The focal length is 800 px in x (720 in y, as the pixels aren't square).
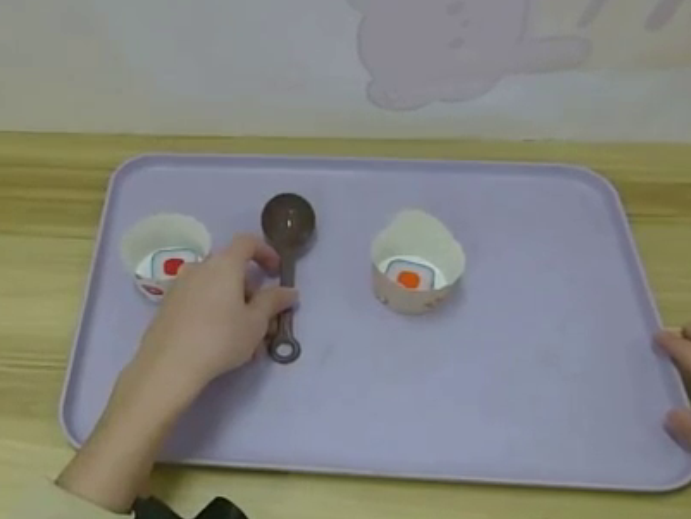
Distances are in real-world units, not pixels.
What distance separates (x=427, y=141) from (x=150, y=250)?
0.236 m

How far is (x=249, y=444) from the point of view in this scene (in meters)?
0.501

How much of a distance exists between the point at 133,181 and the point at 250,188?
91mm

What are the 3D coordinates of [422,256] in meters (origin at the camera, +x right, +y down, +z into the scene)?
(0.049, -0.003, 0.563)

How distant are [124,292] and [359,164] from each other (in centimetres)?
21.5

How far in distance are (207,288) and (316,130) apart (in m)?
0.210

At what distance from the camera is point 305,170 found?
62.2 centimetres

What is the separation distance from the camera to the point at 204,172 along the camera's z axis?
611 mm

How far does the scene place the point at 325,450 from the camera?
50.4 centimetres

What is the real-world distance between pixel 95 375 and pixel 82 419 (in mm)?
34

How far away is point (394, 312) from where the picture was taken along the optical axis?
0.562 meters

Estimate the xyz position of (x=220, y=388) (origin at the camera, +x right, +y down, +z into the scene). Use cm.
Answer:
(-8.1, 9.1, 52.0)

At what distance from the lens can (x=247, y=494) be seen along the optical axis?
48.2cm

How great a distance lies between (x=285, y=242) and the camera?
0.583 meters

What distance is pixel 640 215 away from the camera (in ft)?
2.106

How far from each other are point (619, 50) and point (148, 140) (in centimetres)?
35.9

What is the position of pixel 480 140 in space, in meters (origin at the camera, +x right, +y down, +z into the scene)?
(0.102, -0.103, 0.646)

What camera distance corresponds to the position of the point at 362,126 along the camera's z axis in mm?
619
